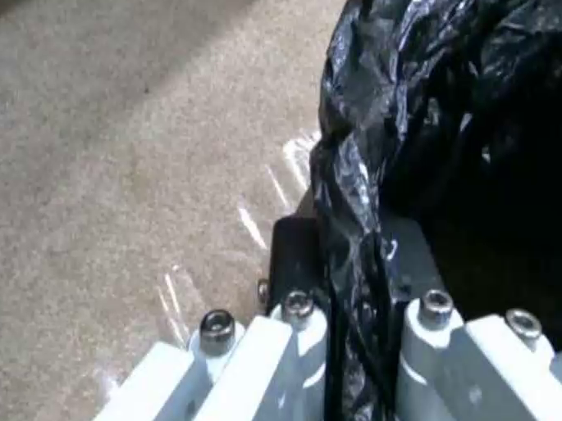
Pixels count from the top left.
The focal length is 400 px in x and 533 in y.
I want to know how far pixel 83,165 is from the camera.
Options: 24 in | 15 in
15 in

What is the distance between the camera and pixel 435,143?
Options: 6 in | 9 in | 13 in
6 in

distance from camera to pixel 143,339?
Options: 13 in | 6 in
13 in

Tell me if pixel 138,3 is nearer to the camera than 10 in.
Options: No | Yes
No

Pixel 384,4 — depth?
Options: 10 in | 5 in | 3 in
5 in

